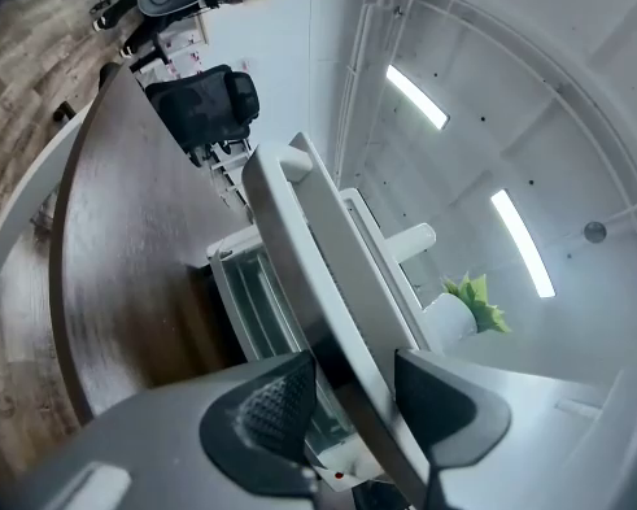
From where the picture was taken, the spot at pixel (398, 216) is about 469 cm away.
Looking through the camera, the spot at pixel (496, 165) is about 184 cm away.
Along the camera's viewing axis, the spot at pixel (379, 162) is 452 cm out.
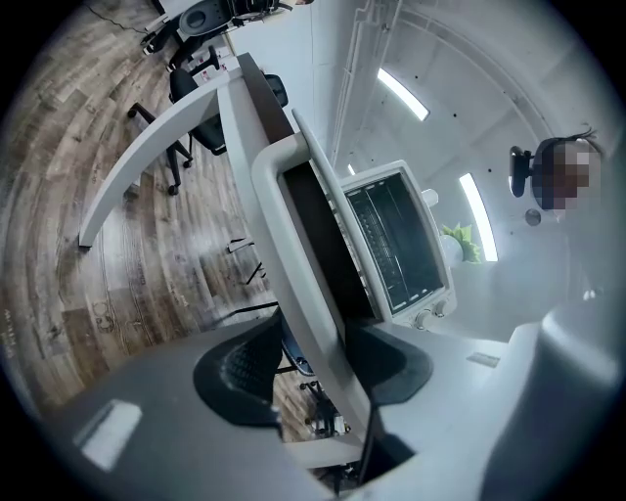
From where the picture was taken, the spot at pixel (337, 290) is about 11 cm away.
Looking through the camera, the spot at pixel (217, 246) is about 109 cm away.
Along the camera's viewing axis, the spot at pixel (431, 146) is 215 cm out.
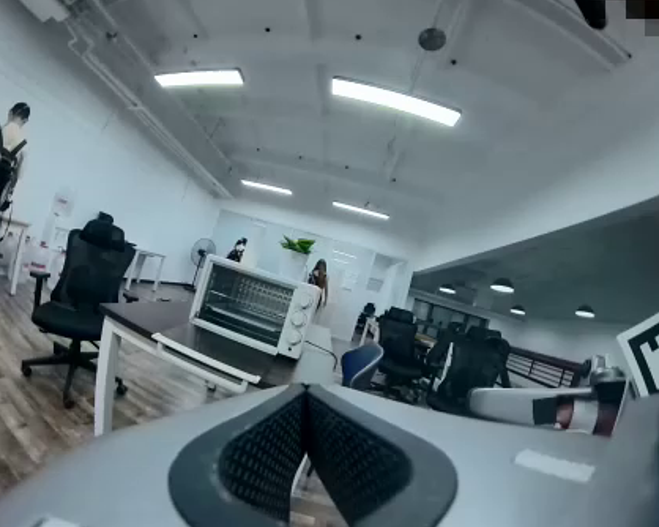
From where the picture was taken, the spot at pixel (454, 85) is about 227 cm away.
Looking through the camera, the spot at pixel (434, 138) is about 324 cm away.
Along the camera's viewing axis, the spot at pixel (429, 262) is 490 cm out.
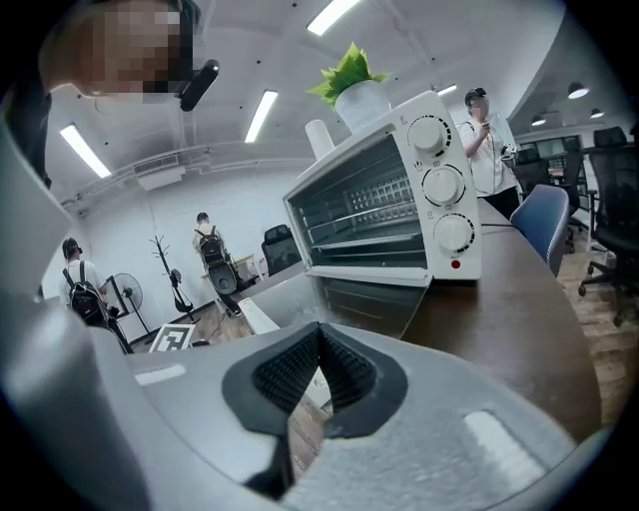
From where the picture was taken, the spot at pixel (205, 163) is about 240 cm away.
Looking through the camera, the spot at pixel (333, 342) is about 9 cm away.
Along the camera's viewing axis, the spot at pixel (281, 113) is 276 cm out.
